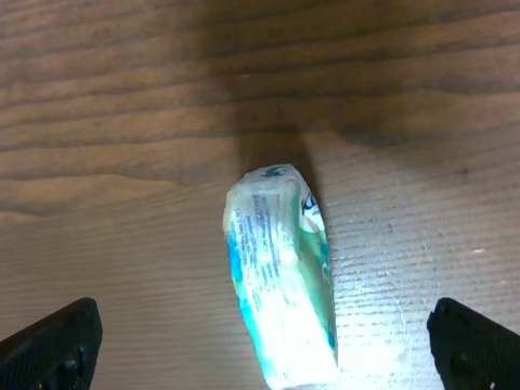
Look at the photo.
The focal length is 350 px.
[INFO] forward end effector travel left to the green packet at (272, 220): 2.9 centimeters.
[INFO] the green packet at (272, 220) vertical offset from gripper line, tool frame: 1.4 centimeters up.
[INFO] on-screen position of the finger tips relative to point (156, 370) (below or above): Above.
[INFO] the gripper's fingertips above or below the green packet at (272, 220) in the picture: Below.
